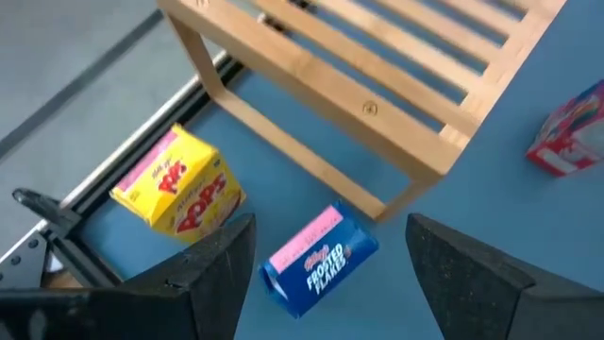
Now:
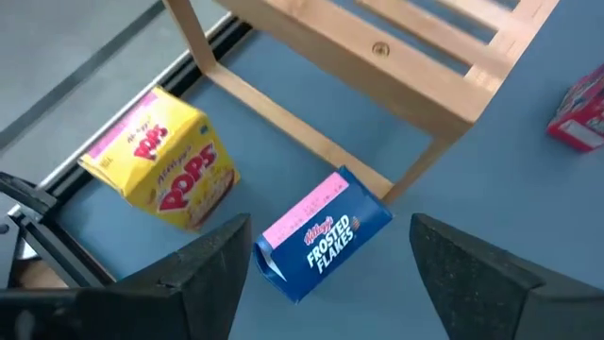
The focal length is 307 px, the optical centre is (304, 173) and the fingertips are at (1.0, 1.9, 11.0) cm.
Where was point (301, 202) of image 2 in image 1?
[302, 232]
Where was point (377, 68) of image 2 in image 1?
[366, 125]
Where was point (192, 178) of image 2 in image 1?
[205, 203]
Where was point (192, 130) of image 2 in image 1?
[208, 165]
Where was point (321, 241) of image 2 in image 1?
[319, 267]
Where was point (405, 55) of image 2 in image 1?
[390, 113]
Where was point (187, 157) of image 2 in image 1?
[202, 186]
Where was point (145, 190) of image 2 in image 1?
[167, 218]
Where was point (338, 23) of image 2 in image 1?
[335, 84]
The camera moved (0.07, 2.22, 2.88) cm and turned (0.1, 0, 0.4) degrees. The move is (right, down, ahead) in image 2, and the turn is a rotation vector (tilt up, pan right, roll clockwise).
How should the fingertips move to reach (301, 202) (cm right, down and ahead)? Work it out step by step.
In image 1: (302, 232)
Lens distortion: small
Corrected for the turn = (302, 232) rotated by (-0.1, 0, -0.4) degrees = (302, 233)
Parallax in y = 233 - 202 = 31 px
Pixels from centre = 233 - 173 = 60 px
Depth = (focal length · move down - pixels from centre · move ahead) / parallax = (307 · 2.22 - 60 · 2.88) / 31 = (681.54 - 172.8) / 31 = 508.74 / 31 = 16.4 cm
Right of the camera = (x - centre x) · depth / focal length = (301 - 304) · 16.4 / 307 = -0.2 cm
Down from the camera = (y - centre y) · depth / focal length = (202 - 173) · 16.4 / 307 = 1.5 cm
Offset = (right, down, depth) - fingertips = (-0.2, 1.5, 16.4) - (1.0, 1.9, 11.0) = (-1.2, -0.4, 5.4) cm
Is that point where the fingertips would close? no
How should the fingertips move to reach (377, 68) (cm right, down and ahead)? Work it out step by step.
In image 1: (366, 125)
Lens distortion: small
Corrected for the turn = (366, 125) rotated by (-0.1, 0, -0.4) degrees = (366, 125)
Parallax in y = 125 - 68 = 57 px
Pixels from centre = 125 - 173 = -48 px
Depth = (focal length · move down - pixels from centre · move ahead) / parallax = (307 · 2.22 - (-48) · 2.88) / 57 = (681.54 - (-138.24)) / 57 = 819.78 / 57 = 14.4 cm
Right of the camera = (x - centre x) · depth / focal length = (377 - 304) · 14.4 / 307 = 3.4 cm
Down from the camera = (y - centre y) · depth / focal length = (68 - 173) · 14.4 / 307 = -4.9 cm
Offset = (right, down, depth) - fingertips = (3.4, -4.9, 14.4) - (1.0, 1.9, 11.0) = (2.4, -6.8, 3.4) cm
Is that point where the fingertips would close? no
